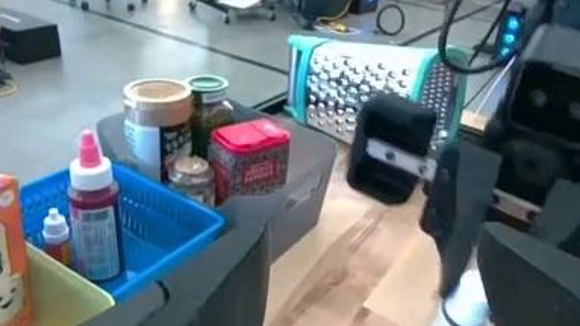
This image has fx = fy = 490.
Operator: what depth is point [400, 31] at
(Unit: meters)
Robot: Point [400, 31] sits about 4.269m away.
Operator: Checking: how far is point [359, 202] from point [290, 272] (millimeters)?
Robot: I'd say 137mm.
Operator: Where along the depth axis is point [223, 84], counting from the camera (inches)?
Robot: It's roughly 19.2in from the lens.
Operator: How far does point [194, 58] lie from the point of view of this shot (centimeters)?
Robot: Maybe 333.8cm.
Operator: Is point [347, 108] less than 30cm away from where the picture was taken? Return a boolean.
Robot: false
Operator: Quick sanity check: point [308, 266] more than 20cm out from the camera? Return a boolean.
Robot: true
